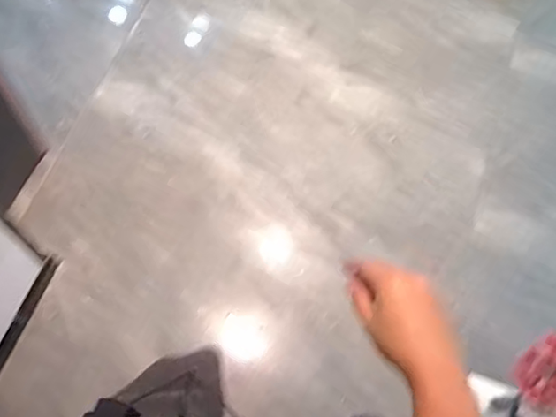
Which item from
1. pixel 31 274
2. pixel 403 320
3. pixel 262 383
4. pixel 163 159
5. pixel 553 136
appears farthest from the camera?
pixel 553 136

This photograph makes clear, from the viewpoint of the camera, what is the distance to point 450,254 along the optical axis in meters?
1.60

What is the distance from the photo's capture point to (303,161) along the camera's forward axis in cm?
170.7

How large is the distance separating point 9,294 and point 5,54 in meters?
0.86

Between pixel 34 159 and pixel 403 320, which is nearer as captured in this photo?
pixel 403 320

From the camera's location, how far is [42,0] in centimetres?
175.7

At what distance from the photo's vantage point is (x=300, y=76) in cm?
178.3

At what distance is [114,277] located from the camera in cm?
148.1

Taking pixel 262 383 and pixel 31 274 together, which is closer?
pixel 31 274

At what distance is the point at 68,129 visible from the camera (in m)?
1.62

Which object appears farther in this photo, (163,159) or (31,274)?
(163,159)

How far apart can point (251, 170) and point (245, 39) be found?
452 millimetres

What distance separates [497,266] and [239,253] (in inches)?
27.38

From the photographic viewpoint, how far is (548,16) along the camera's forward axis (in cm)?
201.2

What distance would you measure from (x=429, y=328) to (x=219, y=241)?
111.6 centimetres

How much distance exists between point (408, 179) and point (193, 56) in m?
0.75

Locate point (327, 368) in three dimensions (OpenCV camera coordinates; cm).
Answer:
(11.3, 39.5, 146.3)

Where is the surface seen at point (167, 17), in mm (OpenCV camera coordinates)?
(-363, -628, 1775)

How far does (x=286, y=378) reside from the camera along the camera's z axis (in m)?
1.45

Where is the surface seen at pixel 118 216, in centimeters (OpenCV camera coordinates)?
(-45.4, 2.4, 155.1)

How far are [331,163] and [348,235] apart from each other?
9.19 inches

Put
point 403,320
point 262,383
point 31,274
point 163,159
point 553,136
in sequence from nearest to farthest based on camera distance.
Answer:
point 403,320 < point 31,274 < point 262,383 < point 163,159 < point 553,136

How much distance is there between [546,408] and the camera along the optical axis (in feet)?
3.77
